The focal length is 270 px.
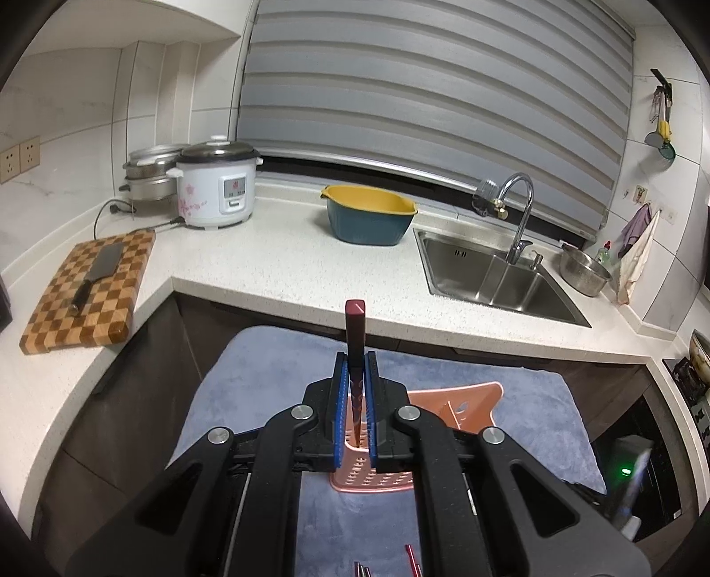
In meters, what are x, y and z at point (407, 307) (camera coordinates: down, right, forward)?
(0.039, 0.104, 0.539)

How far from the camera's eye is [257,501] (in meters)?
0.037

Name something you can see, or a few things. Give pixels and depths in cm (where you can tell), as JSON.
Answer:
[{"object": "dark red chopstick", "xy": [355, 331]}, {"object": "blue-yellow basin", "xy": [368, 213], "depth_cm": 67.6}, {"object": "sink", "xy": [493, 275], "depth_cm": 96.0}, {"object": "white counter", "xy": [289, 271], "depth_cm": 57.8}, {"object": "steel bowl", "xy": [584, 271], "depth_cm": 77.4}, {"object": "cleaver", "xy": [96, 278]}]

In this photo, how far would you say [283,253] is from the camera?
0.639 metres

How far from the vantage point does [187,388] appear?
2.035ft

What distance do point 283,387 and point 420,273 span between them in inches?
16.94

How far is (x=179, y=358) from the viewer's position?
575 mm

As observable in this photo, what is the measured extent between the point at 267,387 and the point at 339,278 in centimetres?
28.4

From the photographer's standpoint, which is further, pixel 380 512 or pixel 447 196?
pixel 447 196

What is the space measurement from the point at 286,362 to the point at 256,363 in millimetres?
52

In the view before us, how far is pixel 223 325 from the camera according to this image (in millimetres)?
559

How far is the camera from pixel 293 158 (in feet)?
3.162

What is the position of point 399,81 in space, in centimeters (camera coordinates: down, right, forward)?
(-72.2, 15.2, 74.6)

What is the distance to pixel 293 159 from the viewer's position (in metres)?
0.967

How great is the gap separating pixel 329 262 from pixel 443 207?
2.025ft

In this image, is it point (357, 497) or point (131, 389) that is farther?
point (131, 389)

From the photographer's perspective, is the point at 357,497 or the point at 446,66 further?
the point at 446,66

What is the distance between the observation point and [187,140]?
33.09 inches
